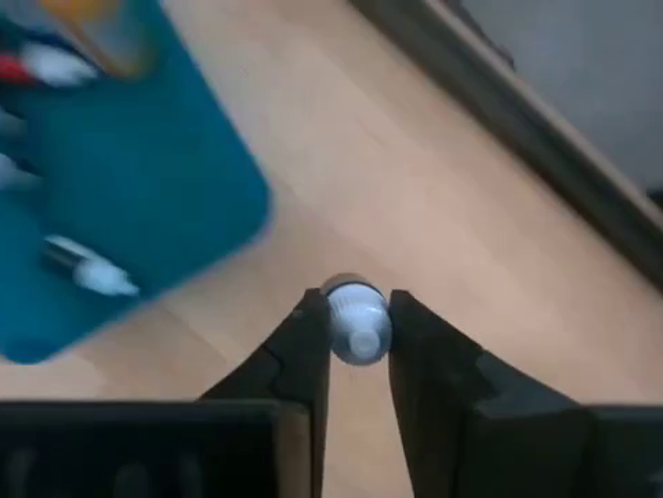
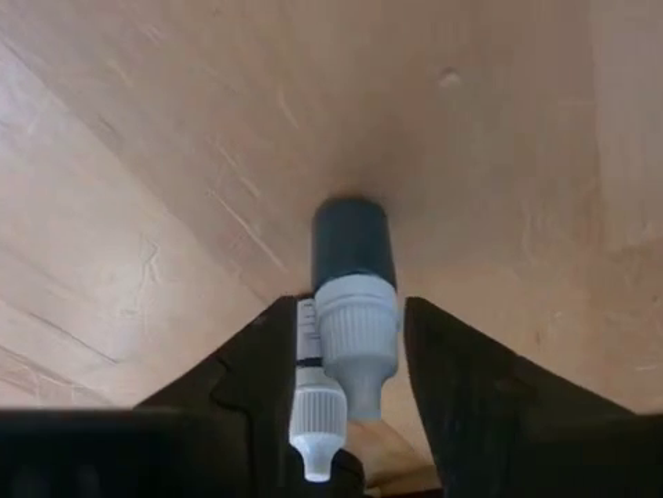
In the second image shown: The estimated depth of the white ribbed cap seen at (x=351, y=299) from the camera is 0.09 m.
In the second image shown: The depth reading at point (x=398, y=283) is 0.13 m.
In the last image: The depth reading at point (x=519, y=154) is 0.10 m.
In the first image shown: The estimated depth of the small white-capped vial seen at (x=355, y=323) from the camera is 0.09 m.
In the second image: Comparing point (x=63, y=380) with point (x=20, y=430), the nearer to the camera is point (x=20, y=430).
